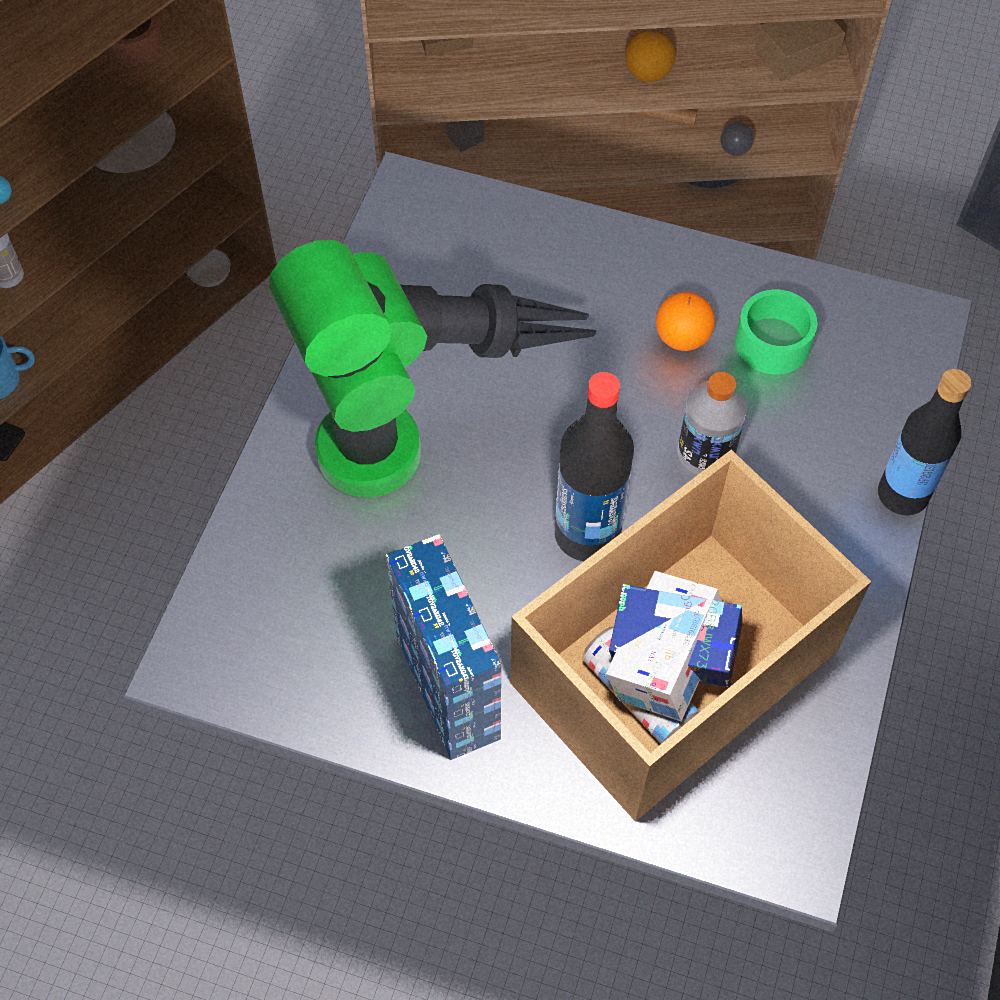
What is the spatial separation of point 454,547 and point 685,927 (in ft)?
2.91

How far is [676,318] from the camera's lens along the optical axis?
1.81 m

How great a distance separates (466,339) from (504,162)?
996 mm

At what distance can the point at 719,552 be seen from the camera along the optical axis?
171.6 centimetres

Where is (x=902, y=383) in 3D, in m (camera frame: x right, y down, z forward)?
(0.486, -0.141, 1.833)

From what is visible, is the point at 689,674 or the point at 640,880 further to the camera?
the point at 640,880

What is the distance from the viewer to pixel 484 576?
170.4 centimetres

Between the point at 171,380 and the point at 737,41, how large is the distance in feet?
3.81

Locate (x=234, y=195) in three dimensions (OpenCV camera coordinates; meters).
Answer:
(-0.482, -0.553, 2.755)

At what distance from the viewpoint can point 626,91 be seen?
7.950 feet

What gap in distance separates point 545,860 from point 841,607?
3.253 feet

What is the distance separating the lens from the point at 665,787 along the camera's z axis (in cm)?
154.5

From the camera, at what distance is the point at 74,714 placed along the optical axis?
2460mm

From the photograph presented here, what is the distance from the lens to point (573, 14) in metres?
2.27

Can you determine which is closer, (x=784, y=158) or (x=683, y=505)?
(x=683, y=505)

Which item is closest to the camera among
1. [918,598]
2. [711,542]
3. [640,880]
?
[711,542]

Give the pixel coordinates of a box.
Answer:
[663, 655]

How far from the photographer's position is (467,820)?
2.38 meters
